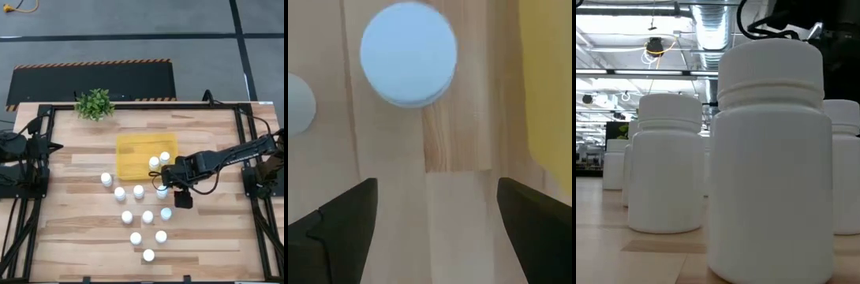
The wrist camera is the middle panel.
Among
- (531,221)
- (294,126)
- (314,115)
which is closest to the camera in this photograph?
(531,221)

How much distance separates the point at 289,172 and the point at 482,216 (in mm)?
134

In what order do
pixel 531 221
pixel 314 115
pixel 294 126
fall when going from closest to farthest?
pixel 531 221
pixel 294 126
pixel 314 115

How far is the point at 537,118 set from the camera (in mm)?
148

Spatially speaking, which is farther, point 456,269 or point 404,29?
point 456,269

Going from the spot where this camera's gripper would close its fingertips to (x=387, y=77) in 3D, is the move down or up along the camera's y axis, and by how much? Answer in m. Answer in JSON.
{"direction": "up", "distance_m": 0.043}

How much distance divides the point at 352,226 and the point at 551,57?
0.114 metres

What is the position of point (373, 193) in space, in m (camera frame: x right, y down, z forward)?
(-0.021, 0.019, 0.094)

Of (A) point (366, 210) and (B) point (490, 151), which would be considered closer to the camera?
(A) point (366, 210)

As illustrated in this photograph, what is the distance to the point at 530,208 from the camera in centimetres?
8.3

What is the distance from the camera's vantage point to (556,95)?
12.2cm

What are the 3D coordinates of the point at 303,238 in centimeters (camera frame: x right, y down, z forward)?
(-2.9, 2.2, 5.6)

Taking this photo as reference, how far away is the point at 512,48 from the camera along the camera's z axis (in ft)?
0.532

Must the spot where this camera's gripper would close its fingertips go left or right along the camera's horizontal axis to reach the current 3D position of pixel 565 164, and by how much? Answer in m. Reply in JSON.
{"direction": "right", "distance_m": 0.058}

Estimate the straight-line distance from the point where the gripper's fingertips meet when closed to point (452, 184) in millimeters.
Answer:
64

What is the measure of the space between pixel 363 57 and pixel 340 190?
107 mm

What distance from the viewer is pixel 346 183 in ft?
0.556

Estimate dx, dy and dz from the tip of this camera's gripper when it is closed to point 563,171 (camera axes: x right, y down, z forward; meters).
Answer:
(0.059, -0.005, 0.013)

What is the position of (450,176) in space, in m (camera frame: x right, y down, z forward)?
(0.013, 0.023, 0.171)

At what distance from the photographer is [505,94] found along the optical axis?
0.166 metres

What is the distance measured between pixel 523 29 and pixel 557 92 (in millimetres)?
58

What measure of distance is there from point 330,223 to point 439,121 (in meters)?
0.113

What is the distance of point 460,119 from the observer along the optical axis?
0.167 meters

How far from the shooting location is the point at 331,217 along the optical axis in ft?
0.221

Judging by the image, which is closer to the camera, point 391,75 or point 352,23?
point 391,75

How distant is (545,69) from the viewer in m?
0.131
